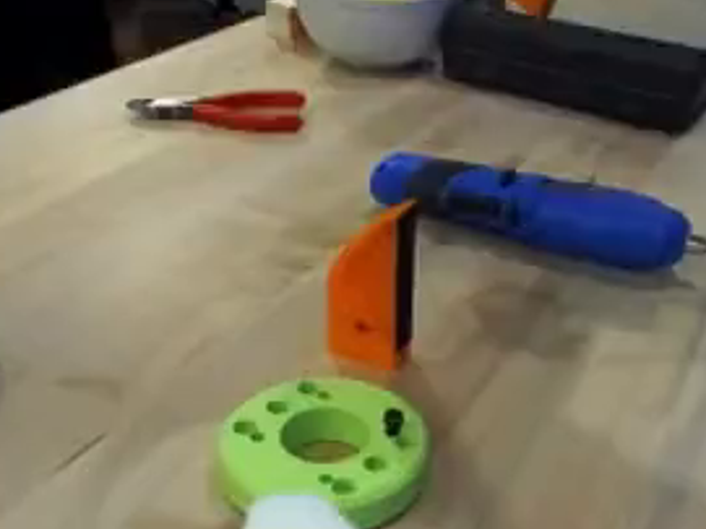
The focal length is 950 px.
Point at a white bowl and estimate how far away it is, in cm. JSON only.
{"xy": [376, 32], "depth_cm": 81.3}
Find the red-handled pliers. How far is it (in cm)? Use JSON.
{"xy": [259, 110], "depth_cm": 74.8}
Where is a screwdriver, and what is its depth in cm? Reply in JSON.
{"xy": [590, 222], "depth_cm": 57.2}
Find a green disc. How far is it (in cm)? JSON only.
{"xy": [324, 436], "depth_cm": 42.8}
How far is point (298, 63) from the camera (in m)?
0.86
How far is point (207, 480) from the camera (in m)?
0.41
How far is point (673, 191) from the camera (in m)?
0.70
